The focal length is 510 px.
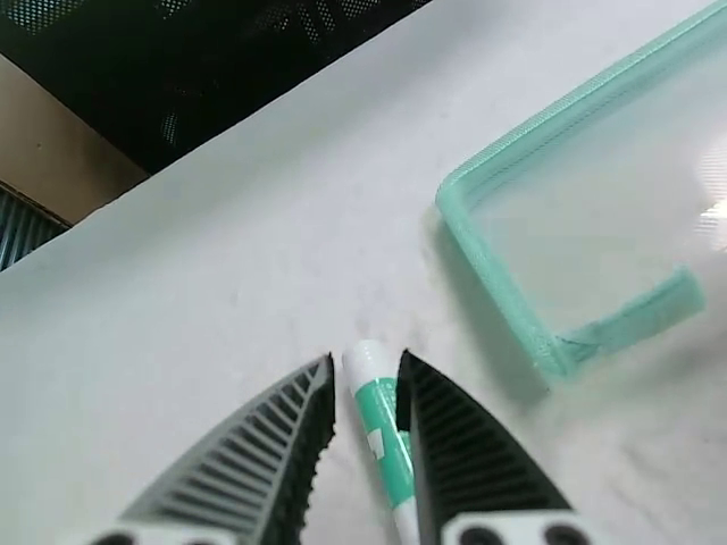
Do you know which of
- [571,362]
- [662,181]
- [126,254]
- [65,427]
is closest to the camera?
[571,362]

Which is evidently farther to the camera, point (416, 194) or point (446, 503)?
point (416, 194)

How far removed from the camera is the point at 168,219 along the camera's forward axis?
1.280ft

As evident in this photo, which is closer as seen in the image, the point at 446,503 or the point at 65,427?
the point at 446,503

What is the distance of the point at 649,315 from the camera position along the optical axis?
189mm

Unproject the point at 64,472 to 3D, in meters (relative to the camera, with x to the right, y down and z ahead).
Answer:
(-0.167, 0.110, 0.285)

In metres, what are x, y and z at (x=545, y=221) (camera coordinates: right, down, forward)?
(0.087, -0.025, 0.248)

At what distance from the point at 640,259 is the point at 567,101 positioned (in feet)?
0.35

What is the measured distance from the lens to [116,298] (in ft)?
1.18

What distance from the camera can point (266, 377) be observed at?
26.3cm

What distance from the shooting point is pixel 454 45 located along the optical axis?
0.37 m

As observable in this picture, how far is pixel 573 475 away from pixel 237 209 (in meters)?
0.27

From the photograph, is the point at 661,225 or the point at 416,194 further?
the point at 416,194

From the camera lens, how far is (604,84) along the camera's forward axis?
0.27 metres

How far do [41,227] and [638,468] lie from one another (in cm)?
101.0

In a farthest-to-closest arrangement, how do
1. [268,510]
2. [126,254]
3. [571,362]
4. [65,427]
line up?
[126,254]
[65,427]
[571,362]
[268,510]

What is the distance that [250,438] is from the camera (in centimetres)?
10.0

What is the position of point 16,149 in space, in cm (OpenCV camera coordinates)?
(-63.6, -22.9, 93.7)

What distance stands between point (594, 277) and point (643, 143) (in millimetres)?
80

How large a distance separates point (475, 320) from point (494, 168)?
9.2cm

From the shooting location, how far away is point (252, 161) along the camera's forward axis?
388mm

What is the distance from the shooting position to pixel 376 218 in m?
0.30

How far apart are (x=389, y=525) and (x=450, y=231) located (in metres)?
0.14
